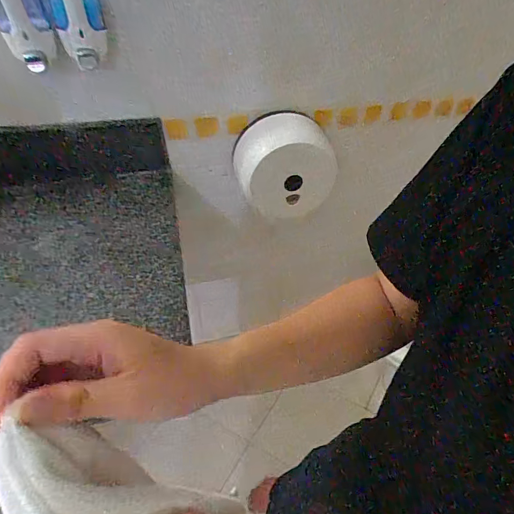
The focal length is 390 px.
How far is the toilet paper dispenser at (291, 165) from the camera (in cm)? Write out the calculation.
Edge pixels: (285, 110), (285, 219)
Physical size ≈ 28.1 cm
Size in the image = 219 - 110 = 109 px
Depth = focal length · physical size / size in the image = 390 · 28.1 / 109 = 100.5 cm
